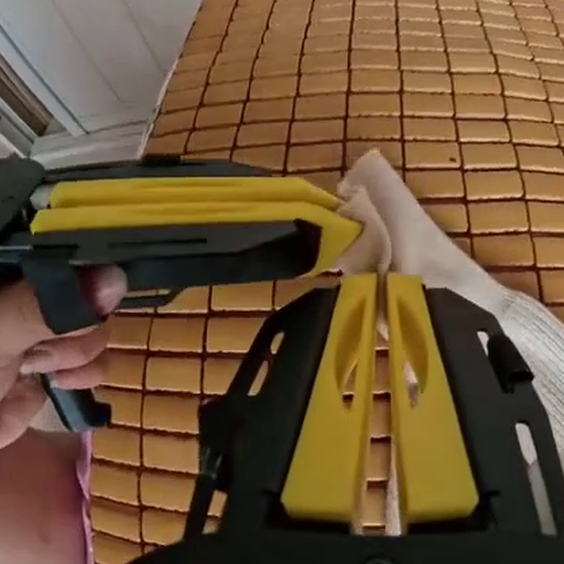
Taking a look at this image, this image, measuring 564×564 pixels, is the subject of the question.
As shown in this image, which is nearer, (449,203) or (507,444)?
(507,444)

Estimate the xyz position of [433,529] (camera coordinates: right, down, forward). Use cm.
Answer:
(2.3, 4.3, 5.3)

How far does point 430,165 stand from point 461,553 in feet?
0.800

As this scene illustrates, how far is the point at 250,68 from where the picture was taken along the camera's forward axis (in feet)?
1.019

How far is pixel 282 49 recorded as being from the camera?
0.311 metres

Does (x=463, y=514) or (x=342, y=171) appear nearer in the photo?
(x=463, y=514)

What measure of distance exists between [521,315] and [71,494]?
331mm

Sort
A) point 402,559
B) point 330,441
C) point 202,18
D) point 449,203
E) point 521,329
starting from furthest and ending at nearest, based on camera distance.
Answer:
point 202,18, point 449,203, point 521,329, point 330,441, point 402,559

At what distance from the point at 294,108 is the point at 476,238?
17.3 centimetres

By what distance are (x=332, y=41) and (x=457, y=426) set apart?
1.119ft

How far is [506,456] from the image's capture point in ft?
0.188

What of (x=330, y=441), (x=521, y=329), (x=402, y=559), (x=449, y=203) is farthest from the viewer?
(x=449, y=203)

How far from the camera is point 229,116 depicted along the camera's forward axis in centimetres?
29.5

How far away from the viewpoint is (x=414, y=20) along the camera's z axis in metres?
0.297

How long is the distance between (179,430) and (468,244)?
21.6 cm

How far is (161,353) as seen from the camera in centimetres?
24.8

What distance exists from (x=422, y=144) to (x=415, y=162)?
0.060 feet

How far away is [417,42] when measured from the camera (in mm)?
283

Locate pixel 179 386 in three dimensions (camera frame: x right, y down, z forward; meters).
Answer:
(-0.067, 0.065, 0.237)

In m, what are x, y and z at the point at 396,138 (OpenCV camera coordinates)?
(0.079, -0.104, 0.254)

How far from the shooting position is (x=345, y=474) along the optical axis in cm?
6.4

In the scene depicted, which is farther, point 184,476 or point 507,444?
point 184,476

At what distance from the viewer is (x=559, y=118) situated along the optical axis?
0.231 meters
